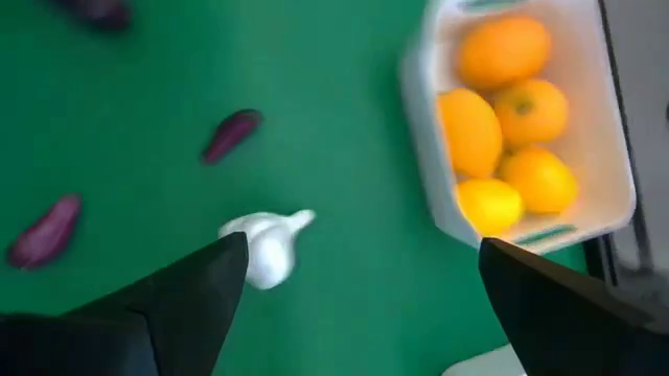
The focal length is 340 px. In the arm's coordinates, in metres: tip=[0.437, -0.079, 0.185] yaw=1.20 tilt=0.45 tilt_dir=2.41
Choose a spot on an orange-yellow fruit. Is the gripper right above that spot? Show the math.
Orange-yellow fruit: at (473, 132)
Where the gripper would land: (312, 223)
Offset right in the picture ≈ 0.120 m
Offset up in the picture ≈ 0.072 m
Picture right, in the arm's axes = (cos(yaw), sin(yaw)) = (cos(1.20), sin(1.20)) = (0.362, 0.932)
Picture up, in the arm's axes = (-sin(yaw), cos(yaw)) = (-0.932, 0.362)
Move = offset right × picture right + offset up × picture up = 0.120 × (0.362, 0.932) + 0.072 × (-0.932, 0.362) = (-0.024, 0.138) m
Target = tip + move = (0.437, -0.079) + (-0.024, 0.138) = (0.413, 0.059) m
Distance to move = √((-0.024)² + 0.138²) = 0.140 m
Lined up (within 0.02 m)? 0.140 ≥ 0.02, so no
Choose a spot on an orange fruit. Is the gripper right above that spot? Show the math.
Orange fruit: at (503, 55)
Where the gripper would land: (312, 223)
Offset right in the picture ≈ 0.148 m
Offset up in the picture ≈ 0.136 m
Picture right, in the arm's axes = (cos(yaw), sin(yaw)) = (cos(1.20), sin(1.20)) = (0.362, 0.932)
Picture up, in the arm's axes = (-sin(yaw), cos(yaw)) = (-0.932, 0.362)
Move = offset right × picture right + offset up × picture up = 0.148 × (0.362, 0.932) + 0.136 × (-0.932, 0.362) = (-0.073, 0.187) m
Target = tip + move = (0.437, -0.079) + (-0.073, 0.187) = (0.364, 0.108) m
Distance to move = √((-0.073)² + 0.187²) = 0.201 m
Lined up (within 0.02 m)? 0.201 ≥ 0.02, so no
